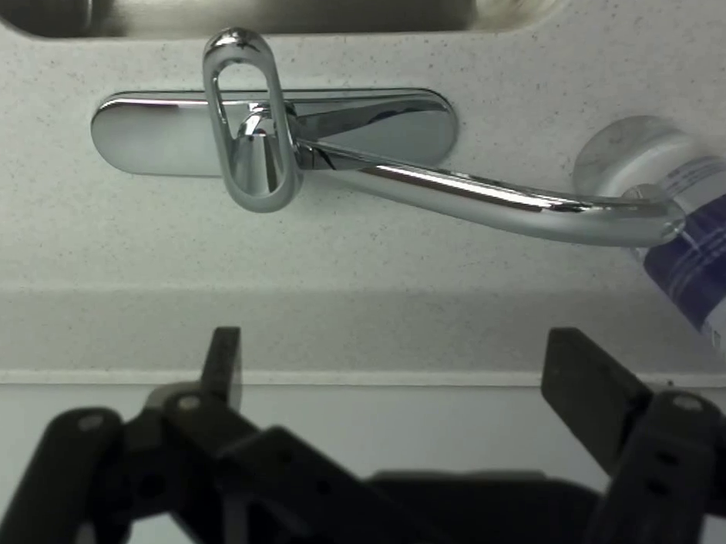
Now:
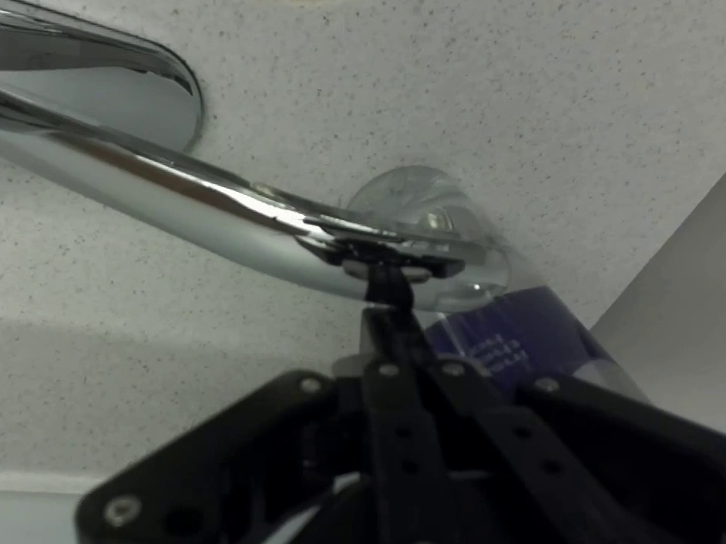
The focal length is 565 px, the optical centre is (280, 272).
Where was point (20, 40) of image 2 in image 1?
[343, 112]
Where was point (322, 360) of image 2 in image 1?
[577, 289]
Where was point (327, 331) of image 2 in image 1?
[577, 263]
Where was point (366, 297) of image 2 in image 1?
moved
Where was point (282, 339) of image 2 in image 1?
[539, 276]
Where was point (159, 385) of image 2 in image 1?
[453, 318]
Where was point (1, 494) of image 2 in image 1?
[373, 388]
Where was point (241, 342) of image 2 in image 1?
[506, 283]
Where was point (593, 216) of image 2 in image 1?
out of view
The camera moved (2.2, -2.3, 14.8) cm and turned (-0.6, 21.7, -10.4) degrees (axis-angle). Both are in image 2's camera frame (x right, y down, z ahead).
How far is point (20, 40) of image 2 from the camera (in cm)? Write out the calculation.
In image 1: (343, 112)
Lens distortion: small
Corrected for the turn = (343, 112) rotated by (0.6, -21.7, 10.4) degrees = (156, 97)
Disparity in x = 156 - 20 = 136 px
Pixels from centre = 156 - 280 = -124 px
Depth = (focal length · move right - pixels from centre · move ahead) / disparity = (565 · 2.2 - (-124) · 14.8) / 136 = (1243 - (-1835.2)) / 136 = 3078.2 / 136 = 22.6 cm
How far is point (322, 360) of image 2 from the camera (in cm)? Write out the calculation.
In image 1: (577, 289)
Lens distortion: small
Corrected for the turn = (577, 289) rotated by (0.6, -21.7, 10.4) degrees = (334, 311)
Disparity in y = 311 - 360 = -49 px
Pixels from centre = 311 - 272 = 39 px
Depth = (focal length · move down - pixels from centre · move ahead) / disparity = (565 · (-2.3) - 39 · 14.8) / (-49) = (-1299.5 - 577.2) / (-49) = -1876.7 / (-49) = 38.3 cm
